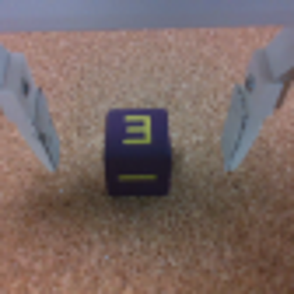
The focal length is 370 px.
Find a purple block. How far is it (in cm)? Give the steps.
Pixel: (138, 148)
Opposite edges: (138, 110), (138, 194)
Span in the image = 194 - 110 = 84 px
Real span ≈ 4.6 cm
Distance from the camera = focal length · real span / span in the image = 370 · 4.6 / 84 = 20.3 cm
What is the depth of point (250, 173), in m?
0.217
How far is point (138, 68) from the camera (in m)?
0.291
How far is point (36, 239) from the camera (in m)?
0.188
